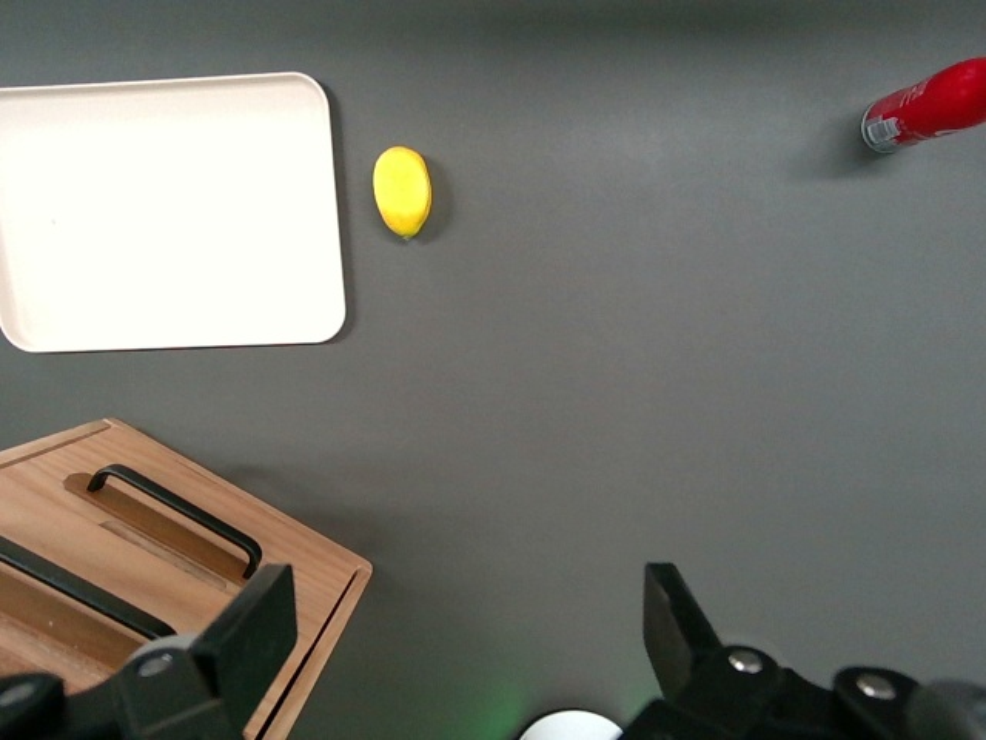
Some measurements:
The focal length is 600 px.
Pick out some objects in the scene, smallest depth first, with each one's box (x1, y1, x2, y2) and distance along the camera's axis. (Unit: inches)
1. red spray can: [861, 57, 986, 153], 17.9 in
2. wooden box: [0, 419, 371, 740], 20.0 in
3. yellow lemon: [373, 146, 431, 239], 22.4 in
4. white tray: [0, 72, 345, 352], 24.0 in

